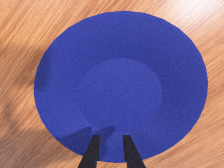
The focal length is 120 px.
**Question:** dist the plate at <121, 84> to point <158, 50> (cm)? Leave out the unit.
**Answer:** 4.9

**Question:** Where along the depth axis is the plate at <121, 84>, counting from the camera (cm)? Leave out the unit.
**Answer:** 12.5

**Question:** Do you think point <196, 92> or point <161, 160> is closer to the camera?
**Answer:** point <196, 92>

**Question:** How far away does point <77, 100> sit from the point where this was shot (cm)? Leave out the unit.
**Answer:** 13.2

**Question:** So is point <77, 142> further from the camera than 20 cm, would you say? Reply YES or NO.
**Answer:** NO

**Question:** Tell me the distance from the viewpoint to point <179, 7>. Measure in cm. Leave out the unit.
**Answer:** 10.1

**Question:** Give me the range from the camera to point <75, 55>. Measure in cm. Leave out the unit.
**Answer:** 10.4

